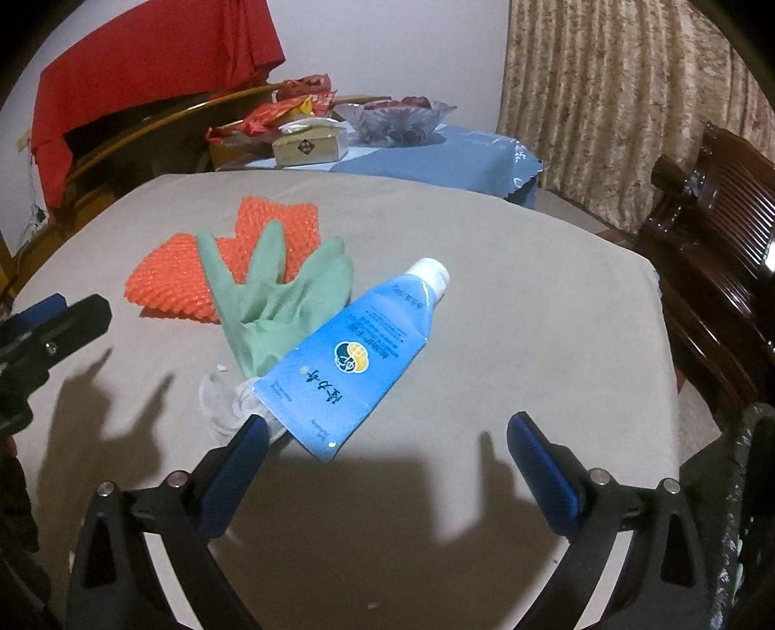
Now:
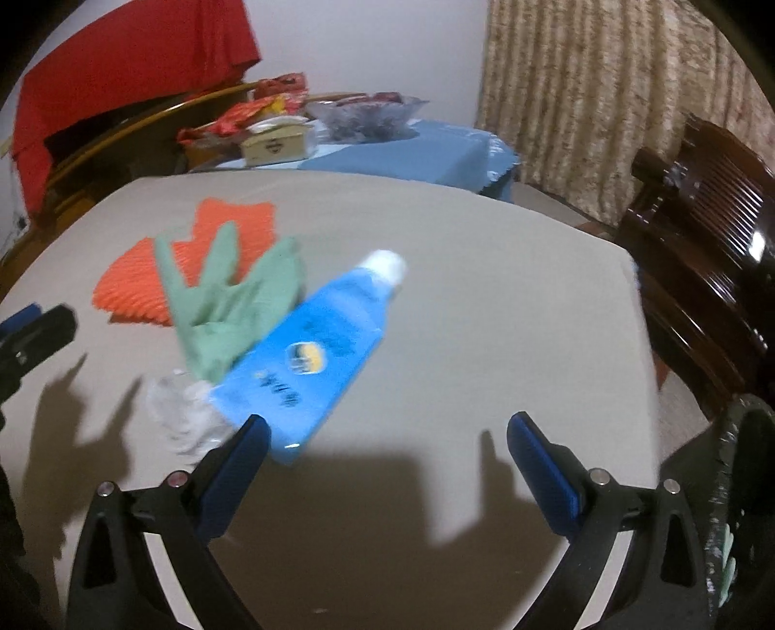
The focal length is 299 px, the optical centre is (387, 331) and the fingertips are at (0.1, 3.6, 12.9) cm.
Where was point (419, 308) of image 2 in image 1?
[458, 315]
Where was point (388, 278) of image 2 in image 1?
[434, 286]
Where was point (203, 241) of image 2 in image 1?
[248, 239]
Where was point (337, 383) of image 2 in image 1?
[381, 382]
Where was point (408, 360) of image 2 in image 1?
[448, 364]
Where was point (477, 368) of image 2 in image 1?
[511, 373]
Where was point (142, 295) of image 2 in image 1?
[180, 290]
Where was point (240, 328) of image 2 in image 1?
[291, 326]
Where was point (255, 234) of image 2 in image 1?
[300, 234]
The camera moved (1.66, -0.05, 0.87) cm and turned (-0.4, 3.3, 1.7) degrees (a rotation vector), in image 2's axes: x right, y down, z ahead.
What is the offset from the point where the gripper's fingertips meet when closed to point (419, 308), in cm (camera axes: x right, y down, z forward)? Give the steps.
Match in image 1: (458, 315)
Lens distortion: too large to triangulate
Depth by eye ≈ 19.0 cm
Right of the camera = (x - centre x) * depth / focal length = (419 - 387) * 19.0 / 299 = 2.0 cm
Down from the camera = (y - centre y) * depth / focal length = (308 - 331) * 19.0 / 299 = -1.5 cm
From the fingertips = (right, down, depth) - fingertips = (2.0, -1.5, 19.0) - (0.1, 3.6, 12.9) = (1.9, -5.1, 6.1) cm
Between the fingers? no
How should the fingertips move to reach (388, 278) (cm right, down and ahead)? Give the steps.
Match in image 1: (434, 286)
Lens distortion: small
Corrected for the turn = (434, 286) rotated by (0.4, -3.3, -1.7) degrees = (415, 283)
Parallax in x = 415 - 388 = 27 px
Pixels from centre = 415 - 387 = 28 px
Depth = (focal length * move right - pixels from centre * move ahead) / parallax = (299 * 1.66 - 28 * 0.87) / 27 = (496.34 - 24.36) / 27 = 471.98 / 27 = 17.5 cm
Right of the camera = (x - centre x) * depth / focal length = (388 - 387) * 17.5 / 299 = 0.1 cm
Down from the camera = (y - centre y) * depth / focal length = (278 - 331) * 17.5 / 299 = -3.1 cm
From the fingertips = (right, down, depth) - fingertips = (0.1, -3.1, 17.5) - (0.1, 3.6, 12.9) = (0.0, -6.7, 4.6) cm
Between the fingers? no
